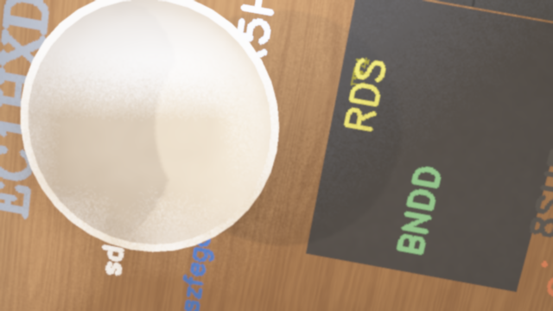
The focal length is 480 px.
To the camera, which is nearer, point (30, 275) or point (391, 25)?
point (391, 25)

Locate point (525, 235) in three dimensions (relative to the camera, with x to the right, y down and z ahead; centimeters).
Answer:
(11.6, 3.7, 22.4)

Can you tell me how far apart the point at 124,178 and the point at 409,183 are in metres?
0.130

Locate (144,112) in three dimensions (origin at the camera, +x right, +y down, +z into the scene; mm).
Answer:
(-60, -19, 219)

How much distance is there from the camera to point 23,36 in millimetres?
220

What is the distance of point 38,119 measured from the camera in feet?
0.652

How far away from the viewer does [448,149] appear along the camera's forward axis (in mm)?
220

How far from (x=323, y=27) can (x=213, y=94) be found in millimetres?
57

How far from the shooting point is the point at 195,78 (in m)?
0.215

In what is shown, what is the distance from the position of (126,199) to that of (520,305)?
0.190 metres

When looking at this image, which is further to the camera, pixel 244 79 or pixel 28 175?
pixel 28 175

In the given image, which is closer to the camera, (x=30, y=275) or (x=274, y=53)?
(x=274, y=53)

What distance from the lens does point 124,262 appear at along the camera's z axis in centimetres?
23.4

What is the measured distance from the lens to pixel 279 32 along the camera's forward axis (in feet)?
0.705

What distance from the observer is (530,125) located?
217mm

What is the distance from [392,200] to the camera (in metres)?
0.224
